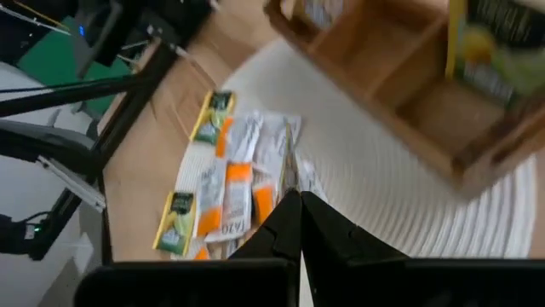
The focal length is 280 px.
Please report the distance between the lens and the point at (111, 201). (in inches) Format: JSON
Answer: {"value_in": 20.0}
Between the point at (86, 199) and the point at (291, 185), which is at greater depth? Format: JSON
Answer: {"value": "point at (86, 199)"}
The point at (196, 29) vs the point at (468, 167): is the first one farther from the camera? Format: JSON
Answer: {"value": true}
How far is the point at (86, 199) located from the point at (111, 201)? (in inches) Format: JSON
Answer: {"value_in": 2.5}
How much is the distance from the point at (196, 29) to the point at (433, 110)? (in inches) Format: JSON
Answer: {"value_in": 18.2}
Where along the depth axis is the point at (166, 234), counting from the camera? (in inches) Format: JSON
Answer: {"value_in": 14.1}
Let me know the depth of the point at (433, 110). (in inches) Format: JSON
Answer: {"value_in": 7.8}
